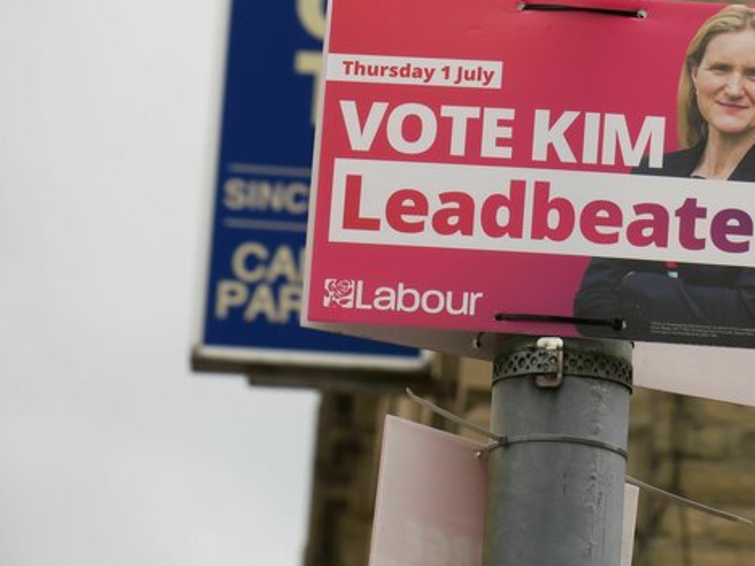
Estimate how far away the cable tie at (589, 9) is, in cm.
1012.5
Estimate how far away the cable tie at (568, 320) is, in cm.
977.3
